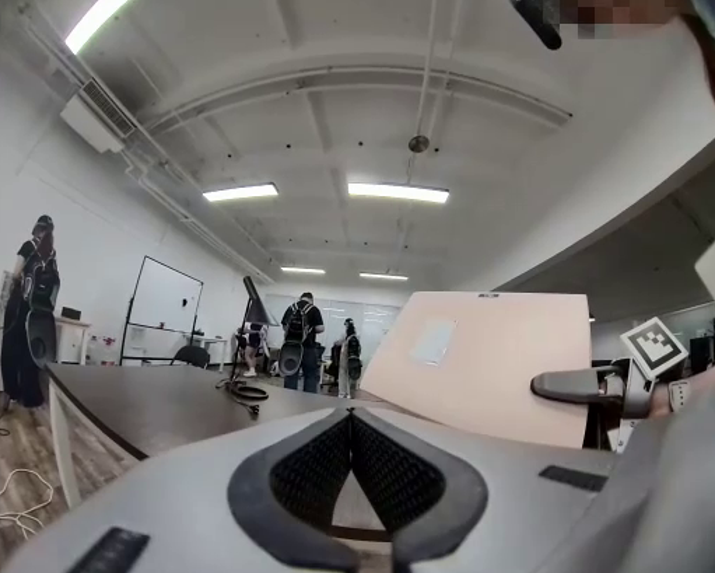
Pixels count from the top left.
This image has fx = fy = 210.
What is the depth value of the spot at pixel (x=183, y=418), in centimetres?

Depth: 38.8 centimetres.

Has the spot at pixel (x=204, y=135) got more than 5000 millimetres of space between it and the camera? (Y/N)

N

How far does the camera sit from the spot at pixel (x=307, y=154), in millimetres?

Looks like 2900 millimetres.

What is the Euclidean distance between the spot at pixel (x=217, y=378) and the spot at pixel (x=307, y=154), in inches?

approx 125.3 inches

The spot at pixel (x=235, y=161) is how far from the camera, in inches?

Looks like 116.9 inches.

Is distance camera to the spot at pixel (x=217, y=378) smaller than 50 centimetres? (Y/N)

N

